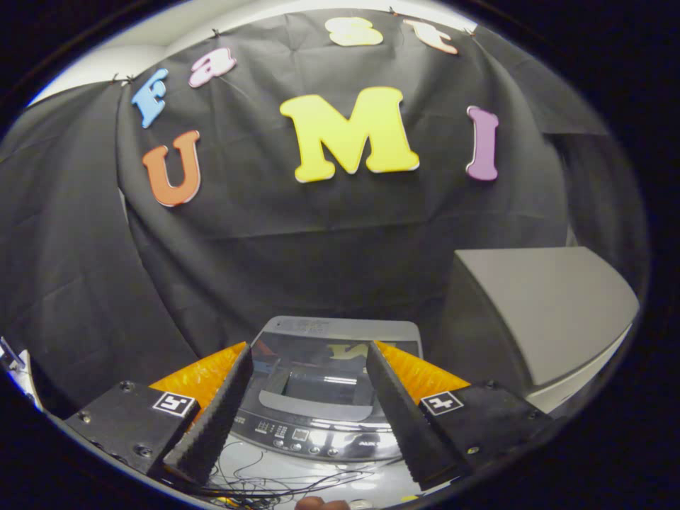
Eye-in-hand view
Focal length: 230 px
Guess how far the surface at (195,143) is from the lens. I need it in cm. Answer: 51.3 cm.
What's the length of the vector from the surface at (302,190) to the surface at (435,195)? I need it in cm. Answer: 35.1 cm.
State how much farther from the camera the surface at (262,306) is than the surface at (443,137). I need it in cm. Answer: 25.7 cm.
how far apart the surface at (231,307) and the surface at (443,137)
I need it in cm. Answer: 92.5 cm.
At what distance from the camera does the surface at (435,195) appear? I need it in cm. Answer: 54.8 cm.
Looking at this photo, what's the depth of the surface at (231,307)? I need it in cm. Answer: 74.6 cm.
